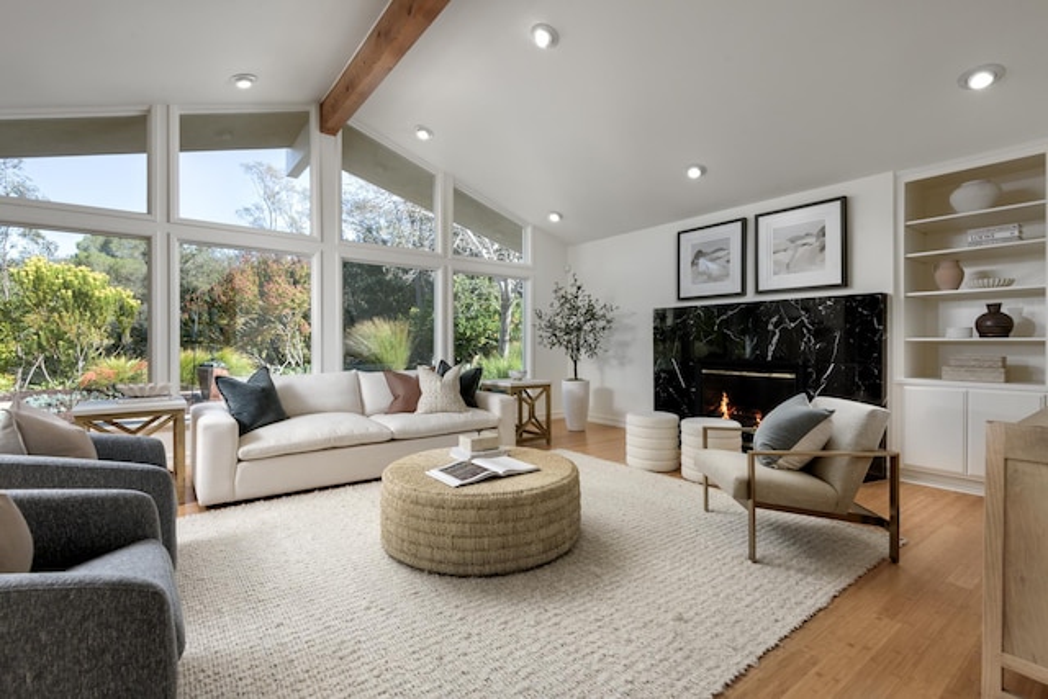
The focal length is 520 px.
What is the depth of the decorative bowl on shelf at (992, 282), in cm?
364.3
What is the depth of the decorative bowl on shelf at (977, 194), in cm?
368.8
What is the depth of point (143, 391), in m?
3.492
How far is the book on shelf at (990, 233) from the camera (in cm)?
362.7
